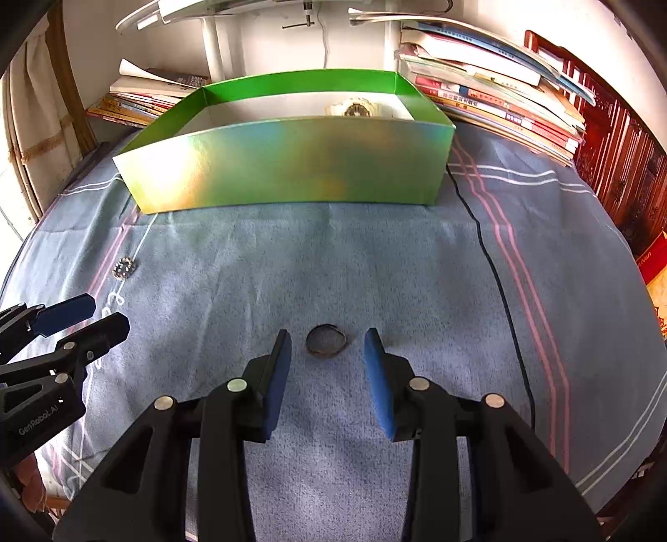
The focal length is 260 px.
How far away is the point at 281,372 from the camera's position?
0.306ft

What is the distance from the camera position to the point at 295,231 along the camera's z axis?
7.21 inches

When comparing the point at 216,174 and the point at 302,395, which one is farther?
the point at 216,174

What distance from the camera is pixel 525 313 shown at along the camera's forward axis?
0.137 metres

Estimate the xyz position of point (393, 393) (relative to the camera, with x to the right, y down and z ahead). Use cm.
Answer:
(2.0, 3.9, 7.3)

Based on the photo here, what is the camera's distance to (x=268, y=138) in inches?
5.94

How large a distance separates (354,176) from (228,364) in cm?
14.9

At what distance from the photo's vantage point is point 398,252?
0.169 metres

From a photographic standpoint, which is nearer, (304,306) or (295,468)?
(295,468)

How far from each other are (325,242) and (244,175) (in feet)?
0.265

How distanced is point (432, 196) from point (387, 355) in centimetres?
14.4

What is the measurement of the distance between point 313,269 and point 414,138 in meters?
0.111

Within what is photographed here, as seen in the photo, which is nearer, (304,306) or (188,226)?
(304,306)

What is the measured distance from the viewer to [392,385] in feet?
0.253

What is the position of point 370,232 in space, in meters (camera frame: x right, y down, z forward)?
(0.029, -0.028, 0.180)

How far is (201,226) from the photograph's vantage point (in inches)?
7.55

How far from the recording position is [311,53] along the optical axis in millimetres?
393
